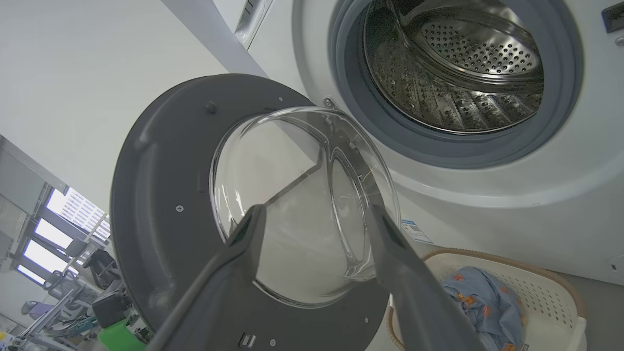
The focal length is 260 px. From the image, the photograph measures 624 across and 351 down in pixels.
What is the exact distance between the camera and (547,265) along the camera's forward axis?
0.438 metres

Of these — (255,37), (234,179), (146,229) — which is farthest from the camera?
(255,37)

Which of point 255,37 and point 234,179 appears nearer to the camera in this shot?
point 234,179

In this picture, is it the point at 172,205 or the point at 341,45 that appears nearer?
the point at 172,205

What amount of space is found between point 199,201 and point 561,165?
1.363 feet

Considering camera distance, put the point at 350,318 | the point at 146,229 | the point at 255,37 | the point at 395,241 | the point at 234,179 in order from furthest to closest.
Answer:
1. the point at 255,37
2. the point at 350,318
3. the point at 234,179
4. the point at 146,229
5. the point at 395,241

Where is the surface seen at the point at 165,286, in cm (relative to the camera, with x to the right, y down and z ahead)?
(-12.2, 9.2, 20.6)

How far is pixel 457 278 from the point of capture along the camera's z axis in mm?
470

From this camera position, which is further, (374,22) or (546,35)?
(374,22)

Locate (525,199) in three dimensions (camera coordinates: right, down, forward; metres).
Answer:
(0.313, 0.035, 0.369)

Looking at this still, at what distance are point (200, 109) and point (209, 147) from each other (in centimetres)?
4.3

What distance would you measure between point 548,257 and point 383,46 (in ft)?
1.573

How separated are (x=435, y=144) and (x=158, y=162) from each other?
0.413 metres

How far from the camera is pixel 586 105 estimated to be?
236 millimetres

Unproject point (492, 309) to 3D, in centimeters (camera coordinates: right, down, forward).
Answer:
(30.3, 22.4, 42.2)

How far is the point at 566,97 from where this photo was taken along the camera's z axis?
24.0cm

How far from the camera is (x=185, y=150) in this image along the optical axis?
24.4cm

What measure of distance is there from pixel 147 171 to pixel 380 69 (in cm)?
43.2

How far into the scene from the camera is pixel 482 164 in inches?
14.86

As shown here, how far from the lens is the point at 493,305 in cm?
42.6

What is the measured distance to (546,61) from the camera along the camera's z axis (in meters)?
0.225

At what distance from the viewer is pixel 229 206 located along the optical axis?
254 millimetres

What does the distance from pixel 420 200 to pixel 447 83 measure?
275mm
